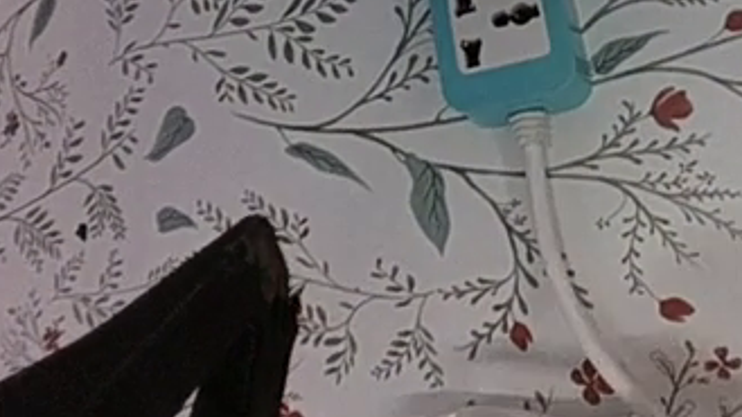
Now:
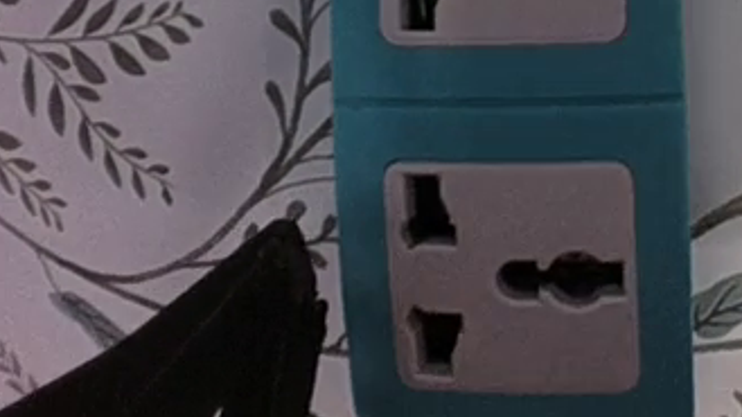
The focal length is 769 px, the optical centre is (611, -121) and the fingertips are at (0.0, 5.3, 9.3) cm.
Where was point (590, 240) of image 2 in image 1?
out of view
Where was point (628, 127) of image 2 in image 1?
out of view
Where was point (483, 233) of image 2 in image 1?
[485, 4]
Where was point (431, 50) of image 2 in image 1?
out of view
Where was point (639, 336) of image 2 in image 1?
[547, 32]
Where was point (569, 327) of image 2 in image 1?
[520, 34]
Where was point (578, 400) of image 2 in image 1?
[529, 64]
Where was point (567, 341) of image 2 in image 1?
[520, 40]
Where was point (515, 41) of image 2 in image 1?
out of view
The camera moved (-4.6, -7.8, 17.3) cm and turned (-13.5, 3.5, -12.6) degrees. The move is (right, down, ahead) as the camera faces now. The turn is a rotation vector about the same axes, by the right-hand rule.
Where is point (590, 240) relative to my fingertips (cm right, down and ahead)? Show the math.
Same point in image 1: out of view, so can't triangulate
Depth by eye ≈ 9.4 cm
Right of the camera ≈ -0.3 cm
Down from the camera ≈ 4.8 cm
From the fingertips = (right, down, depth) − fingertips = (-0.3, 4.8, 9.4) − (0.0, 5.3, 9.3) = (-0.3, -0.5, 0.1) cm
Is that point where the fingertips would close? yes
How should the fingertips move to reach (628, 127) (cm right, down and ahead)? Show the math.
Same point in image 1: out of view, so can't triangulate
Depth by eye ≈ 9.7 cm
Right of the camera = (x − centre x) × depth / focal length = (628 − 611) × 9.7 / 769 = 0.2 cm
Down from the camera = (y − centre y) × depth / focal length = (127 − (-121)) × 9.7 / 769 = 3.1 cm
From the fingertips = (right, down, depth) − fingertips = (0.2, 3.1, 9.7) − (0.0, 5.3, 9.3) = (0.2, -2.2, 0.4) cm
Is that point where the fingertips would close? maybe
